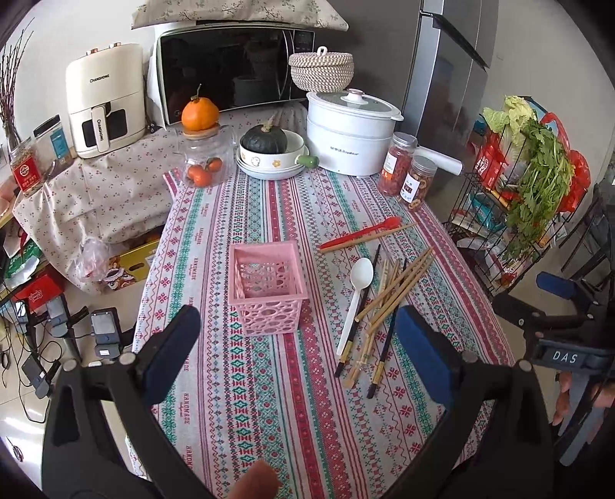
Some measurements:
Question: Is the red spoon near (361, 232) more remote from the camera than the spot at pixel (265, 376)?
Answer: Yes

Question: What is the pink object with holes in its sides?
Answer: A basket

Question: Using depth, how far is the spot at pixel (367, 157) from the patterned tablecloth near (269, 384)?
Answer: 49.7 centimetres

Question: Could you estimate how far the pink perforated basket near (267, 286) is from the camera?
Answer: 32.0 centimetres

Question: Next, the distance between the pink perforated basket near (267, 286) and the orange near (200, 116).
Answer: 36.0 centimetres

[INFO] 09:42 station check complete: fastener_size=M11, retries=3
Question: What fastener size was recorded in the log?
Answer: M11

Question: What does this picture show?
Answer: A table with a patterned cloth holds a basket, utensils, jars and kitchenware, with robot arms in the foreground and appliances behind.

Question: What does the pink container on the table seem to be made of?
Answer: Plastic

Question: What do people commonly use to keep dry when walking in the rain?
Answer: An umbrella

